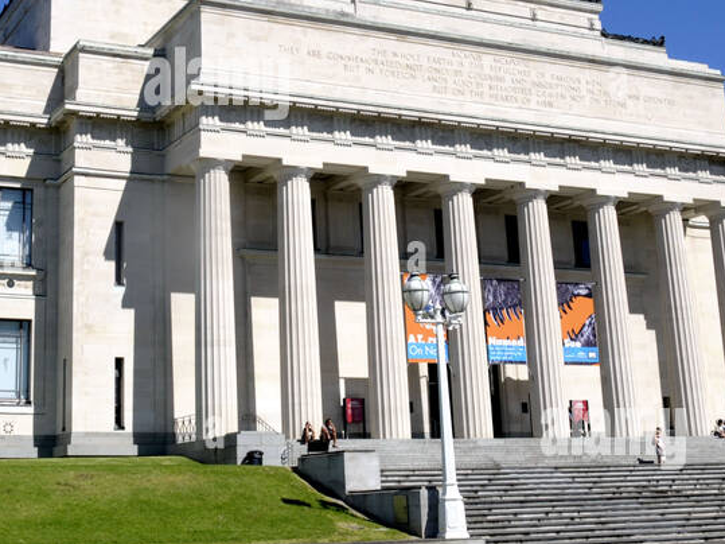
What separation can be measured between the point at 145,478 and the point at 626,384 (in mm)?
21439

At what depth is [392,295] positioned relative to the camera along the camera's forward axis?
41.4 metres

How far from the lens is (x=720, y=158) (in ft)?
164

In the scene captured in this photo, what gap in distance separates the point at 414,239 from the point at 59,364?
1462 centimetres

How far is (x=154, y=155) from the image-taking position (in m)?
42.1

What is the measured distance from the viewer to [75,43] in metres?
42.5

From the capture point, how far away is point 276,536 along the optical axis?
88.5ft

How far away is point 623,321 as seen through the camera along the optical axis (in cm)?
4686

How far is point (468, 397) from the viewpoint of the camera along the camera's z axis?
1690 inches

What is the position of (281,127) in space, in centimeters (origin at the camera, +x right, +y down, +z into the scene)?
(-278, -499, 4083)

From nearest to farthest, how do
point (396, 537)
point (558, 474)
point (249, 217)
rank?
point (396, 537) < point (558, 474) < point (249, 217)

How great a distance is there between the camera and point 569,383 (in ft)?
160

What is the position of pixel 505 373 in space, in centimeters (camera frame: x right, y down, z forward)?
(550, 390, 4850)

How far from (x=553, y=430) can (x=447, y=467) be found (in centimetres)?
1562

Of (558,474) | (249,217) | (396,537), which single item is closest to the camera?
(396,537)

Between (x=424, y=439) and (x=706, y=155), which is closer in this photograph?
(x=424, y=439)

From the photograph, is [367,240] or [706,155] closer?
[367,240]

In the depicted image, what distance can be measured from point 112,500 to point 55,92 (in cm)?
1933

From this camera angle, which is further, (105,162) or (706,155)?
(706,155)

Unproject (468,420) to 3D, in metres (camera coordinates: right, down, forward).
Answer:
(3.56, 5.03, 42.46)

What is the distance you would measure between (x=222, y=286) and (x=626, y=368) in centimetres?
1641

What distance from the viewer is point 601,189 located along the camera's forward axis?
4678 centimetres

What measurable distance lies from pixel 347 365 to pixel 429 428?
3815 millimetres
